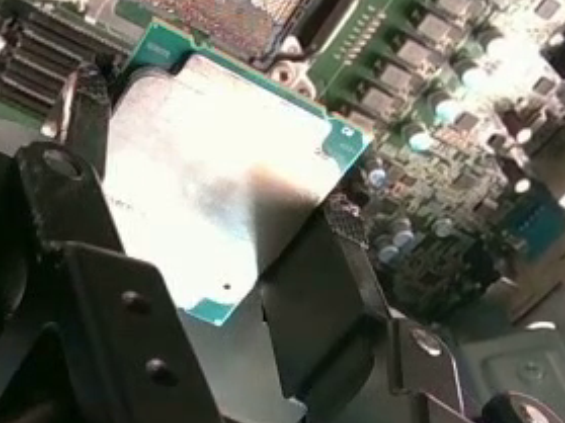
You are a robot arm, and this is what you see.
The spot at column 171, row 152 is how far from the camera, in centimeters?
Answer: 14.6 cm.
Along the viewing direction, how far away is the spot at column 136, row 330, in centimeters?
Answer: 8.3 cm.
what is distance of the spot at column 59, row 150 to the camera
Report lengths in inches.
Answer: 4.6 in.
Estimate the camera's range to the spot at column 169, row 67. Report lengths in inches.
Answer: 5.6 in.
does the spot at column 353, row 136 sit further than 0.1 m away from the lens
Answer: Yes.
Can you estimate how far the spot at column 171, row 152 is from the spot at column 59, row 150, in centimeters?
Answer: 3.1 cm.
